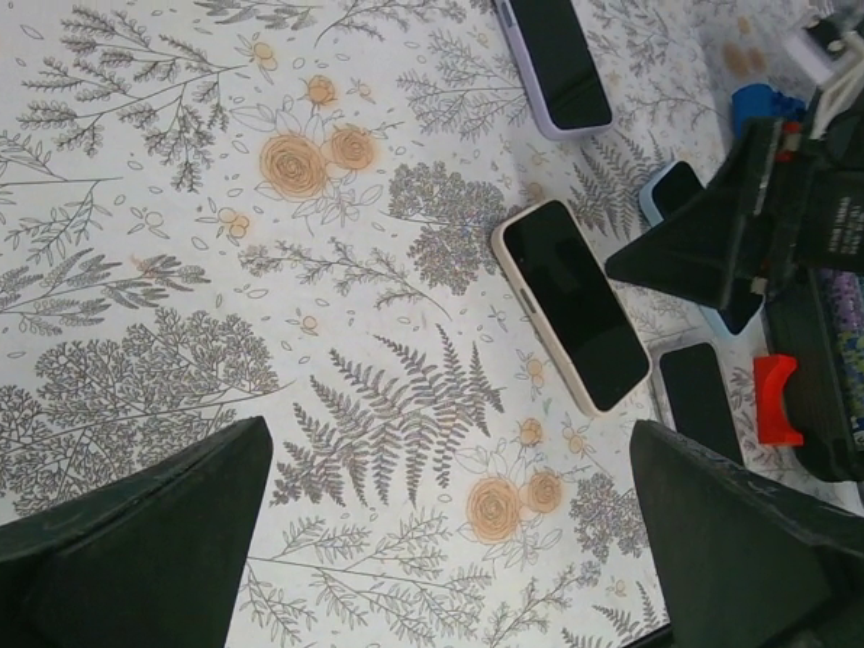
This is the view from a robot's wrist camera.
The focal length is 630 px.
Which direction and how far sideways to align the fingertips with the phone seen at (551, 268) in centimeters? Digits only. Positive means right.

6.9

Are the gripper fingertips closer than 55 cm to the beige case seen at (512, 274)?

yes

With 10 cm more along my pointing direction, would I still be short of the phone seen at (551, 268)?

yes

